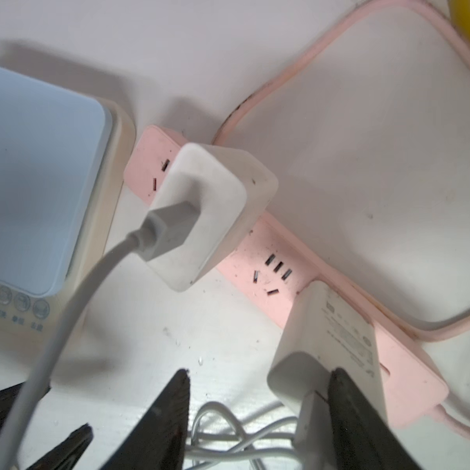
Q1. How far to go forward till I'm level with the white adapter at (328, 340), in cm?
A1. That'd be 1.5 centimetres.

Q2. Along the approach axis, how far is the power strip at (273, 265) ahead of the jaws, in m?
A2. About 0.063 metres.

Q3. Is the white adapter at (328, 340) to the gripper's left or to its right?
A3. Going by the photo, right.

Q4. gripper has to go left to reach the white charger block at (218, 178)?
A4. Yes

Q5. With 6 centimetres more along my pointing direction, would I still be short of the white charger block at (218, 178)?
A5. No

